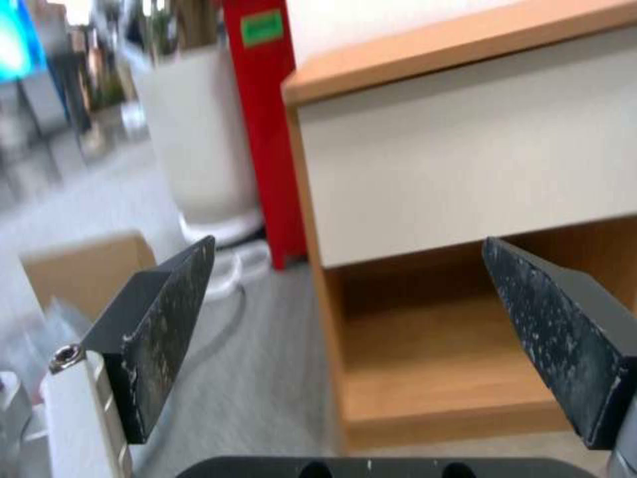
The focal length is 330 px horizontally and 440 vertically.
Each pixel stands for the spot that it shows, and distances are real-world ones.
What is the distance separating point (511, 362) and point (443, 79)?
37.4 centimetres

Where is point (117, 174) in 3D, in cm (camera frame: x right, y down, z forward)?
(-147.7, -35.9, 235.8)

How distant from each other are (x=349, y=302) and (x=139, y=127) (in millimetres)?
3768

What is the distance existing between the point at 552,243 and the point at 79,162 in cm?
367.4

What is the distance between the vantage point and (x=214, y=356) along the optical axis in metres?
0.748

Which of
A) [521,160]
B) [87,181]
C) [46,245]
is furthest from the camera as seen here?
[87,181]

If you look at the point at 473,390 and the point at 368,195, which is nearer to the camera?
the point at 368,195

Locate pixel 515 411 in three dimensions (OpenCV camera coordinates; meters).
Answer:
(0.276, 0.182, 0.449)

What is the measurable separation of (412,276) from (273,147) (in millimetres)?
424

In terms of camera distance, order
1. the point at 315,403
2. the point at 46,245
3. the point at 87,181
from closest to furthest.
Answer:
the point at 315,403 < the point at 46,245 < the point at 87,181

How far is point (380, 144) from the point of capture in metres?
0.330

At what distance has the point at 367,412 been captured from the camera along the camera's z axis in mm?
486

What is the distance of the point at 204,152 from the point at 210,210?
14.1 cm

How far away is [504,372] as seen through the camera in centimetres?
49.1

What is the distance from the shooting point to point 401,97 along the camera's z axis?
0.310 m

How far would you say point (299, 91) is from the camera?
1.010 feet

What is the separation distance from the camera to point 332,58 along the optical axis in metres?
0.466

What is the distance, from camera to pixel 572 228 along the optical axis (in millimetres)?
497

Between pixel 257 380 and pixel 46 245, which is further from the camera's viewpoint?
pixel 46 245

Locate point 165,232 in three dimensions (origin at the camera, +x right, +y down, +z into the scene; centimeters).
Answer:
(-64.2, -2.3, 135.0)

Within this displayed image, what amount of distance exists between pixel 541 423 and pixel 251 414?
47.6 cm

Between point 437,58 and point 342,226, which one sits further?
point 342,226

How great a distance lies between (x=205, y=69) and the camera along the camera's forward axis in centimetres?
86.5
